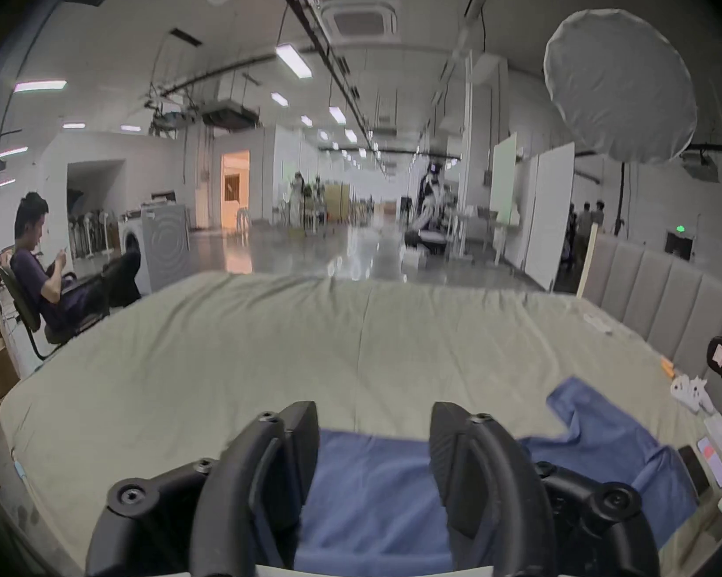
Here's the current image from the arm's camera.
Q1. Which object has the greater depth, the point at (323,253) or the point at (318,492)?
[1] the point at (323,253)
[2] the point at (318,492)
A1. [1] the point at (323,253)

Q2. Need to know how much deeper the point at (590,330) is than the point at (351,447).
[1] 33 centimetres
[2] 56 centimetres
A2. [1] 33 centimetres

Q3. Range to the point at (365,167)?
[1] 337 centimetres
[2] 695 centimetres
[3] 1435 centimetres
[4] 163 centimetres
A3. [2] 695 centimetres

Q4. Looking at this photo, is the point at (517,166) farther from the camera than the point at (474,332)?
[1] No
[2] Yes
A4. [2] Yes

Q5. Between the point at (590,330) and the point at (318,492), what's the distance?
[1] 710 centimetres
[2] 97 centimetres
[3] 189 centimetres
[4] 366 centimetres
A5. [2] 97 centimetres

